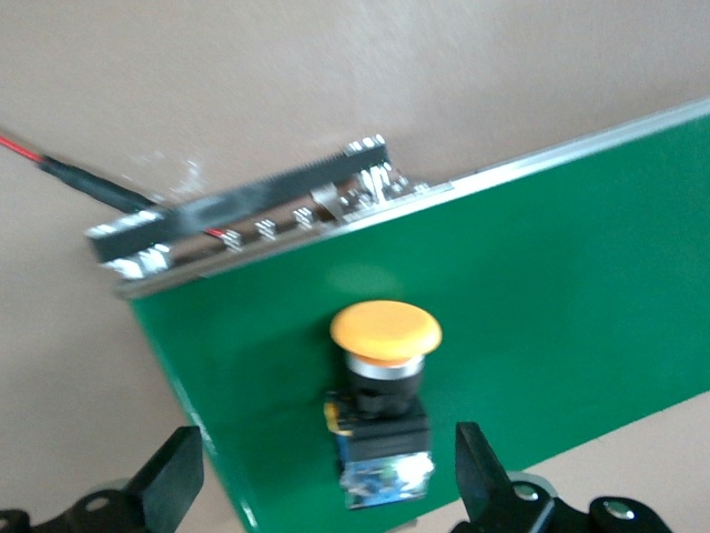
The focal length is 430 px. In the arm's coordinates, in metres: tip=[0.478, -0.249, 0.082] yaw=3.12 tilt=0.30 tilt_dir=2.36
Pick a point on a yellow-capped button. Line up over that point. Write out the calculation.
Yellow-capped button: pixel (383, 332)
Going straight down, the gripper lands at: (327, 416)
Error right in the picture ≈ 0.022 m
Error up in the picture ≈ 0.036 m
Picture right, in the arm's axes = (cos(yaw), sin(yaw)) = (cos(3.12), sin(3.12)) = (-1.000, 0.022)
Picture up, in the arm's axes = (-sin(yaw), cos(yaw)) = (-0.022, -1.000)
Move = error right × picture right + error up × picture up = 0.022 × (-1.000, 0.022) + 0.036 × (-0.022, -1.000) = (-0.023, -0.036) m
New position = tip + move = (0.478, -0.249) + (-0.023, -0.036) = (0.455, -0.285) m
Length of the move = √((-0.023)² + (-0.036)²) = 0.043 m
Already lined up (within 0.02 m)? 0.043 ≥ 0.02, so no
